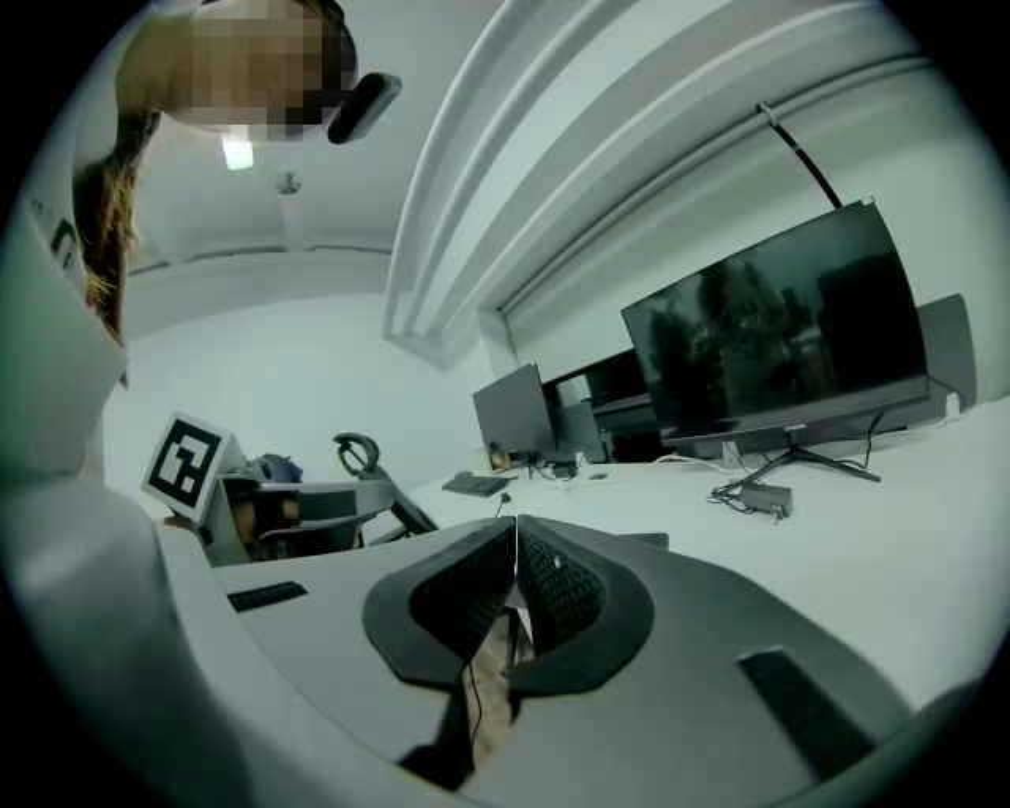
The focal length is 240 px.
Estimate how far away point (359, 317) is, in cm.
175.8
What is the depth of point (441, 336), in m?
2.041
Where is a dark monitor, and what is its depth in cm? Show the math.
Pixel: (513, 417)
Opposite edges: (503, 378), (522, 451)
Apparent size = √((522 - 503)² + (451 - 378)²) = 75 px
Physical size ≈ 34.4 cm
Depth = focal length · physical size / apparent size = 240 · 34.4 / 75 = 110.1 cm
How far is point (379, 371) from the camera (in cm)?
177.5
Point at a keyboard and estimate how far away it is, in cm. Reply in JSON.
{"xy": [478, 486], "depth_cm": 96.1}
